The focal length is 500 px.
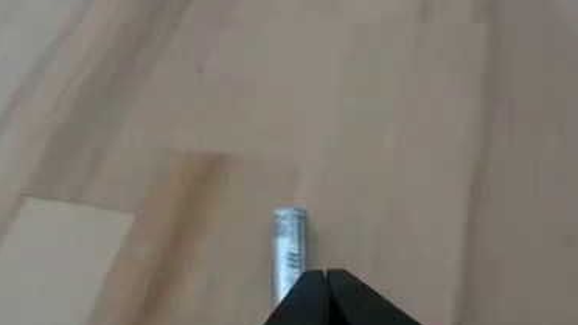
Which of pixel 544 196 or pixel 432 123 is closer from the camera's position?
pixel 544 196

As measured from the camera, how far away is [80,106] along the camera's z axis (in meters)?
0.189

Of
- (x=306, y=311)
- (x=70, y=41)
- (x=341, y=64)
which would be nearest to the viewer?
(x=306, y=311)

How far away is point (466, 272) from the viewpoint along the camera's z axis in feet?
0.418

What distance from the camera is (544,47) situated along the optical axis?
0.171 meters

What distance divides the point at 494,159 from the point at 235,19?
0.375 feet

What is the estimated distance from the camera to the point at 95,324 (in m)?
0.133

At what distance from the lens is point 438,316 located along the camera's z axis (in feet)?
0.398

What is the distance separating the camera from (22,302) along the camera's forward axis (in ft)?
0.462

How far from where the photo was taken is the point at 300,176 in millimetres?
154

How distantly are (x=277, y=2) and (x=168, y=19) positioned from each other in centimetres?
4.6

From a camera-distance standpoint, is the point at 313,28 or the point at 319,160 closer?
the point at 319,160

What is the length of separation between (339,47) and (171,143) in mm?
69

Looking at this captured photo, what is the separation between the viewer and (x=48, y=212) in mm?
160

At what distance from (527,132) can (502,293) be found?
52mm

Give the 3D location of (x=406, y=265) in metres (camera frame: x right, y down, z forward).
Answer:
(0.031, 0.027, 0.131)

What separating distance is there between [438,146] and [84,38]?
0.153 meters

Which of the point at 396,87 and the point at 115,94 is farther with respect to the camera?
the point at 115,94

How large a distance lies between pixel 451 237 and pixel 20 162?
0.146m

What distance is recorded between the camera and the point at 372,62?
17.9cm

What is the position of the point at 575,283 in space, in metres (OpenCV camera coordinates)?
(0.070, 0.029, 0.122)

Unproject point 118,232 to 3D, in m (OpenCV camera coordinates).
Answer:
(-0.052, 0.021, 0.151)

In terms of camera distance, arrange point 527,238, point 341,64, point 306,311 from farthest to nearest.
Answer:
point 341,64, point 527,238, point 306,311
